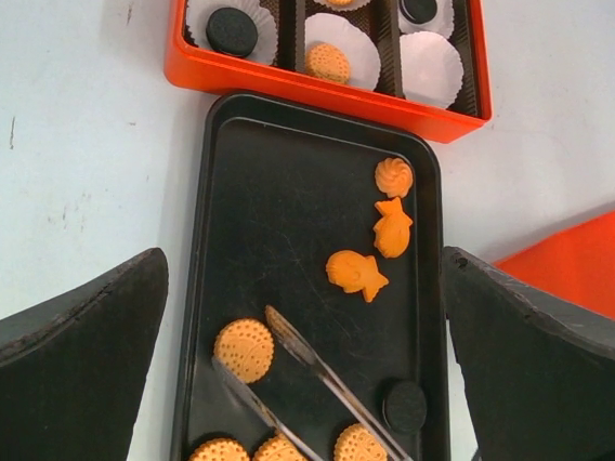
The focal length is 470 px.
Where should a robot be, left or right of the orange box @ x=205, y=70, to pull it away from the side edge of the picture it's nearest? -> Right.
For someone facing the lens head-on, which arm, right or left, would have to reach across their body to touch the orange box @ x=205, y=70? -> Left.
